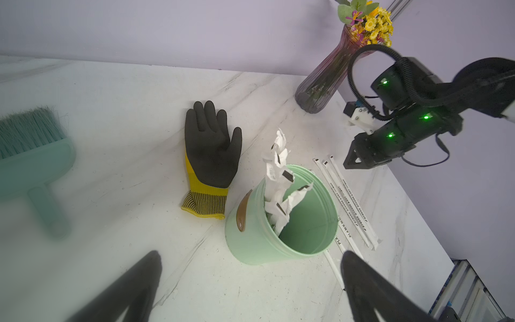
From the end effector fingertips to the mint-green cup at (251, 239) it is 14 cm.
